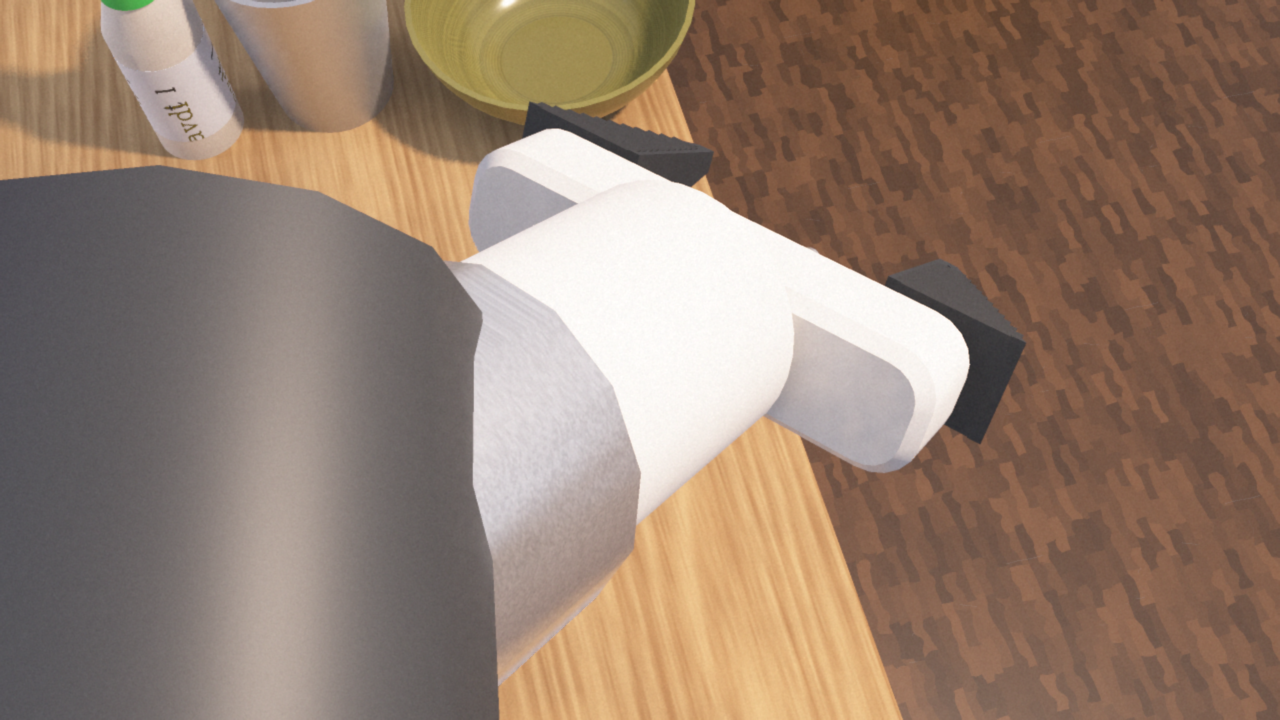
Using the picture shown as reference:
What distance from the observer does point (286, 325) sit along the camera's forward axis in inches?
6.80

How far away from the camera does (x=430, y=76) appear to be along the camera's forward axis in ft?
2.279

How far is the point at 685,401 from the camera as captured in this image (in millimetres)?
248

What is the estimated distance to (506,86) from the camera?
26.95 inches

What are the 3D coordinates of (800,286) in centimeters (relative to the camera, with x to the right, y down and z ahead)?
(3.4, -1.6, 28.8)

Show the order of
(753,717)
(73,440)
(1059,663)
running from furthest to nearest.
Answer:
(1059,663)
(753,717)
(73,440)

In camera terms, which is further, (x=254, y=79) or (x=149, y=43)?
(x=254, y=79)

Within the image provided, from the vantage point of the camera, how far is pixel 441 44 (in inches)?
26.48

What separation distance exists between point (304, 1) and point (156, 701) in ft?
1.599

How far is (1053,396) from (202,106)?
0.877 metres

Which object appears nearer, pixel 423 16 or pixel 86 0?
pixel 423 16

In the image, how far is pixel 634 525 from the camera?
0.232 meters

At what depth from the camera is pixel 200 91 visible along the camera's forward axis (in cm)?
63.7

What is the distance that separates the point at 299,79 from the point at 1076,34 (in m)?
1.076

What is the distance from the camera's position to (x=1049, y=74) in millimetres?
1449

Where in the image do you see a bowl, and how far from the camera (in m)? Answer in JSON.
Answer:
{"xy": [547, 50], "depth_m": 0.696}

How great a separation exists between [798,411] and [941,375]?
0.032 m

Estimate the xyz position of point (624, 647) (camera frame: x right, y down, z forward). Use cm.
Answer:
(-0.6, 11.7, 55.1)
